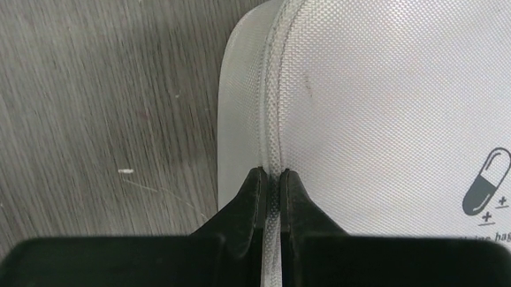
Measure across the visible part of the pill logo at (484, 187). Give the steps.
Real span ≈ 4.0 cm
Edges: (468, 215), (506, 150)
Span in the image = √((506 − 468)² + (215 − 150)²) = 75 px
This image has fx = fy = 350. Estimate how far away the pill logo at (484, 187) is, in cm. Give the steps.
Depth = focal length × real span ÷ span in the image = 350 × 4.0 ÷ 75 = 18.7 cm
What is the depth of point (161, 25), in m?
0.20
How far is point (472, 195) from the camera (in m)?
0.19
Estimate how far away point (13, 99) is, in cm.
17.9
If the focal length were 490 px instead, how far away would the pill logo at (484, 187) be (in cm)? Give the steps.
Depth = focal length × real span ÷ span in the image = 490 × 4.0 ÷ 75 = 26.1 cm
